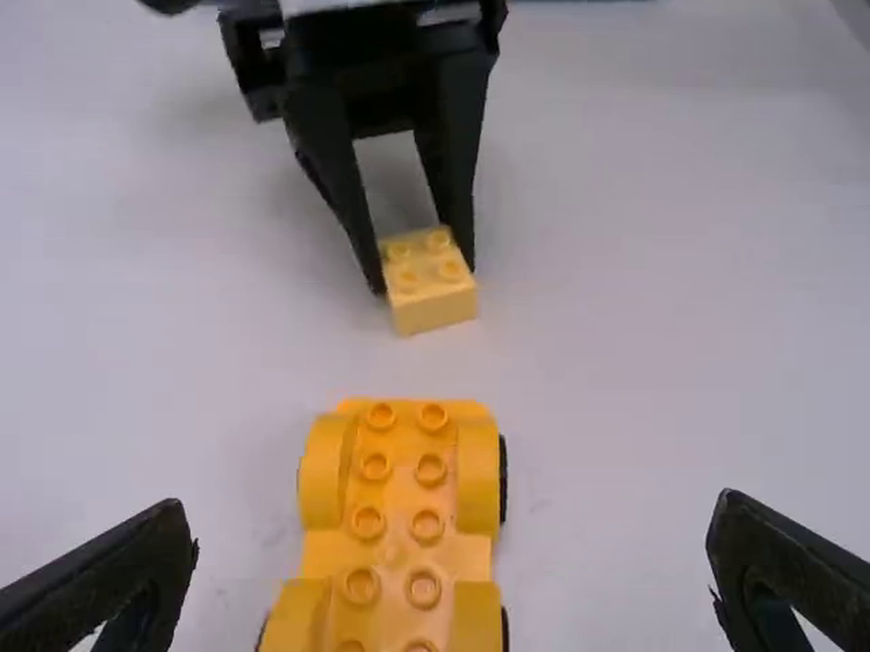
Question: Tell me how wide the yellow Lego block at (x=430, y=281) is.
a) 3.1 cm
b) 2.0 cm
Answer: a)

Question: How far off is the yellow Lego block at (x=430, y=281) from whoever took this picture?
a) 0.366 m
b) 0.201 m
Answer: b)

